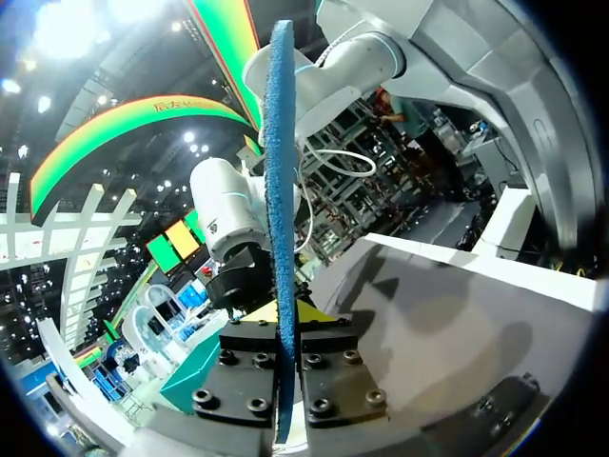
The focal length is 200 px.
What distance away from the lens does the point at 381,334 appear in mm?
320

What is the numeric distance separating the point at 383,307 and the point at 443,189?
104.71 inches

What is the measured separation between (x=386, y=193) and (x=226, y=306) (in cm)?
259.5

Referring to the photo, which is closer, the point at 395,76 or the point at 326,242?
the point at 395,76

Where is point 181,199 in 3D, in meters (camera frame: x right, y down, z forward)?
(-4.411, -1.079, 6.671)

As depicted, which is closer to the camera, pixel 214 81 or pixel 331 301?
pixel 331 301

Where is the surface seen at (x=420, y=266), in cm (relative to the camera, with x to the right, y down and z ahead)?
(28.6, 8.9, 40.4)

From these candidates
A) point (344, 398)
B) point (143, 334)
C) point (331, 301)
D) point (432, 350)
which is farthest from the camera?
point (143, 334)

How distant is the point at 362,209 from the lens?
2456mm

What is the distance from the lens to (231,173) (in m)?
0.337

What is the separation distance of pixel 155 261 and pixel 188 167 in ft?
12.127

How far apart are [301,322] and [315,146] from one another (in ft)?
7.954

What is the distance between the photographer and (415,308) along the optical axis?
1.002 feet

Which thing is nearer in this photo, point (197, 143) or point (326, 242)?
point (326, 242)

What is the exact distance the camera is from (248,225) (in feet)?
0.934

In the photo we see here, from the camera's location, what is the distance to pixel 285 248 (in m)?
0.071

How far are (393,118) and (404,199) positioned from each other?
1483 mm

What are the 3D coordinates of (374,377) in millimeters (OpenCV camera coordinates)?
(121, 236, 236)

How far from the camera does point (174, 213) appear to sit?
6917 mm

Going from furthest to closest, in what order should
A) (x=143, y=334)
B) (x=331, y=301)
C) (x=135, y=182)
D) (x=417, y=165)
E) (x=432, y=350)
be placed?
1. (x=135, y=182)
2. (x=143, y=334)
3. (x=417, y=165)
4. (x=331, y=301)
5. (x=432, y=350)

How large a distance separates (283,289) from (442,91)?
1.527 feet

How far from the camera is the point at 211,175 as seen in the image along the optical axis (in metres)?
0.320

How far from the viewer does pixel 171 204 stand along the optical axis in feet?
21.160
